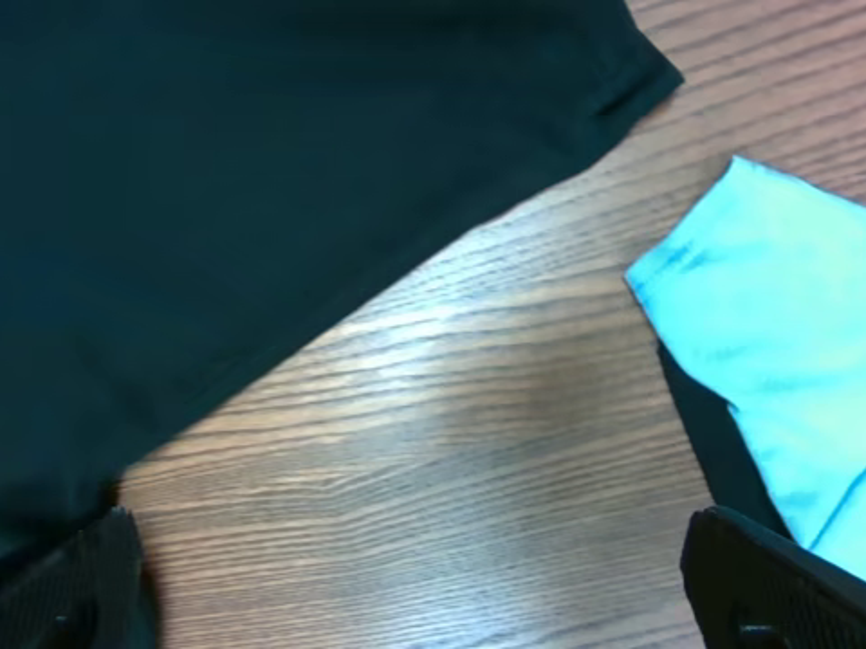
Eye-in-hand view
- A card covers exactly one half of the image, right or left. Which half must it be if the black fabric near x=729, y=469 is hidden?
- right
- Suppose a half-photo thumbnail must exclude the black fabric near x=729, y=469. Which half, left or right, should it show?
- left
